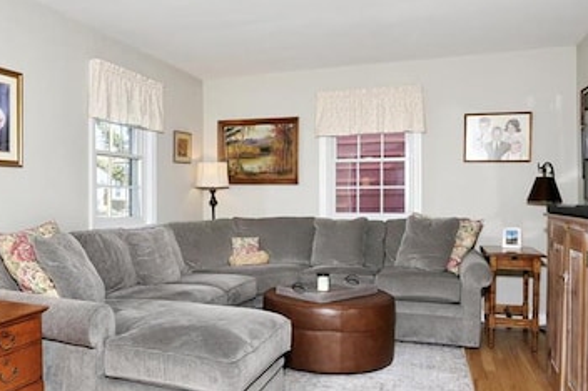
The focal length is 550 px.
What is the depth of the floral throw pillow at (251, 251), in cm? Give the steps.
Edges: (229, 256), (269, 256)
Real span ~ 37.9 cm
Span in the image = 269 - 229 = 40 px
Distance = focal length * real span / span in the image = 550 * 37.9 / 40 = 521.1 cm
